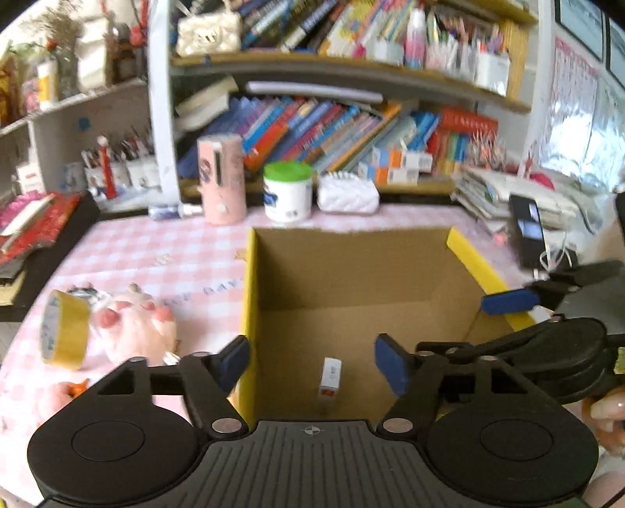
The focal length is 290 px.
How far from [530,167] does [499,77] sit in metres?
0.296

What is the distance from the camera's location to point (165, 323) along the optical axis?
257 mm

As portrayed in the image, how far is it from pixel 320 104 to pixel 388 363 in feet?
2.015

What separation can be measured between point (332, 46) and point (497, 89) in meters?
0.420

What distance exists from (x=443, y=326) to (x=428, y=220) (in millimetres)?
329

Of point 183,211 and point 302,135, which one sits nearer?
point 183,211

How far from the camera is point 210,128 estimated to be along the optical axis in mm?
564

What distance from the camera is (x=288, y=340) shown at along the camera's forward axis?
32.4cm

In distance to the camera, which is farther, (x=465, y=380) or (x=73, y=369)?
(x=73, y=369)

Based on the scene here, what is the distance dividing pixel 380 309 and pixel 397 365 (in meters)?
0.258

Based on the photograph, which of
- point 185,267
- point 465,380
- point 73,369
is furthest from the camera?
point 185,267

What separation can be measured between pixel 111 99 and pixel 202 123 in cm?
43.7

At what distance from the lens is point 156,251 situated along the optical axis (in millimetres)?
453

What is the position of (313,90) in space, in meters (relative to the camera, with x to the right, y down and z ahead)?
(-0.001, -0.382, 0.537)

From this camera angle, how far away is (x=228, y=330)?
330 millimetres

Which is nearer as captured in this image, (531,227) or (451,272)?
(451,272)

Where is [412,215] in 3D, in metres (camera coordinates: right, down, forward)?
(0.219, -0.120, 0.615)

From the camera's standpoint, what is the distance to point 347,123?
0.614 metres

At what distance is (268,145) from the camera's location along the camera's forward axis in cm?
60.5

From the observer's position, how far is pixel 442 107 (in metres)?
0.654

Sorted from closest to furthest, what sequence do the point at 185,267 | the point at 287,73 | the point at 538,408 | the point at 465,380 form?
the point at 538,408 → the point at 465,380 → the point at 185,267 → the point at 287,73

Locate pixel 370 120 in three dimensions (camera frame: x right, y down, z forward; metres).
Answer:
(0.134, -0.352, 0.618)

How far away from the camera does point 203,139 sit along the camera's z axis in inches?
18.27
